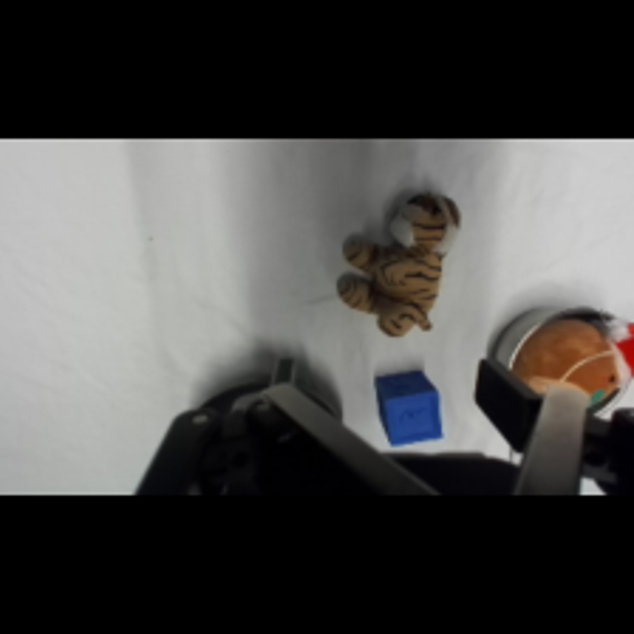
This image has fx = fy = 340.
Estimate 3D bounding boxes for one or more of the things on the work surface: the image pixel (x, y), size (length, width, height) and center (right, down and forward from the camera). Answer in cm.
1. tiger plush toy: [400, 287], [12.4, 9.4, 7.9], [7.5, -4.7, 31.8] cm
2. blue cube: [408, 403], [6.1, 5.9, 4.9], [9.5, 9.5, 37.1] cm

